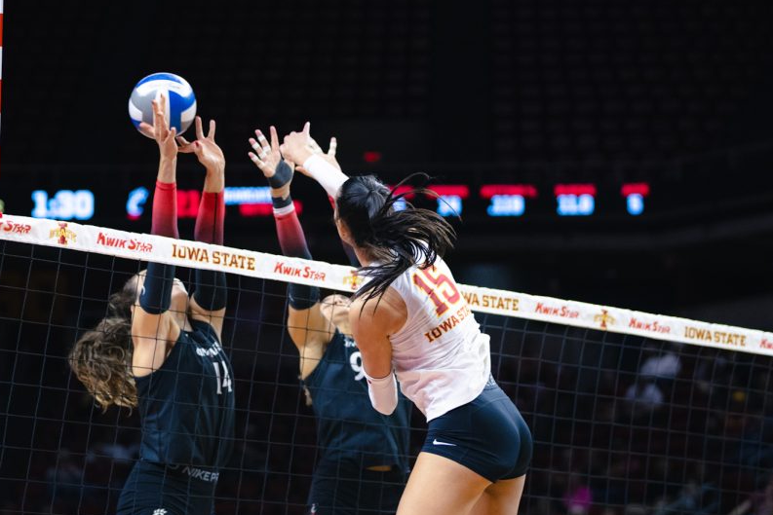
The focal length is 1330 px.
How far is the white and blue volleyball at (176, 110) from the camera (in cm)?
602.7
